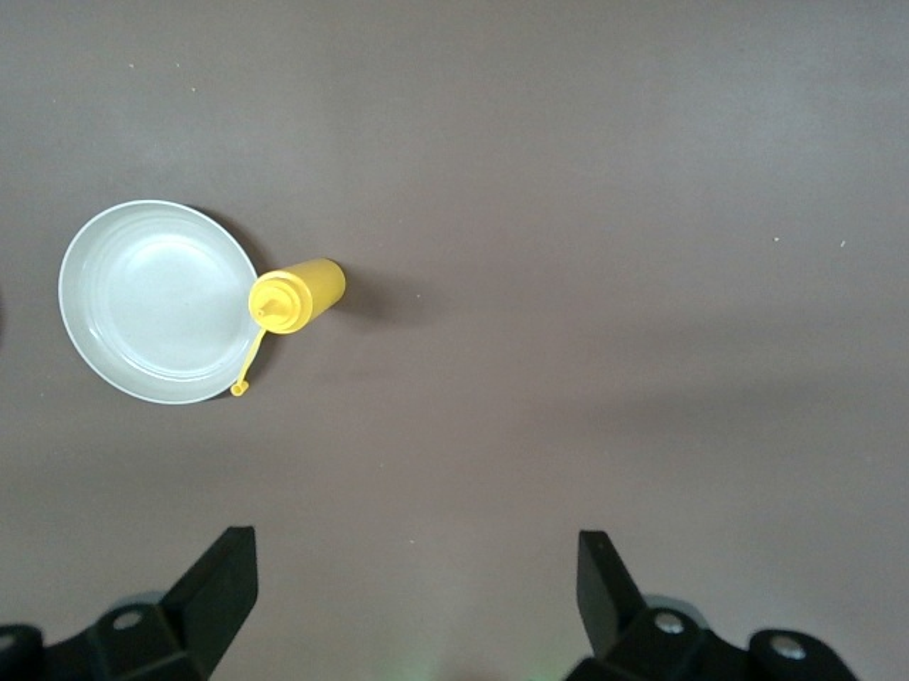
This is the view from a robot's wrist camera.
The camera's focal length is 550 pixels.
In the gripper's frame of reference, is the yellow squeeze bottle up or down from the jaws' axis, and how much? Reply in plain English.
Viewed through the wrist-mounted camera, the yellow squeeze bottle is displaced vertically from the gripper's boresight by 6.5 cm up.

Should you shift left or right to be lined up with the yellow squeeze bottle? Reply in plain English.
Aligning the TCP with the yellow squeeze bottle requires a shift to the left.

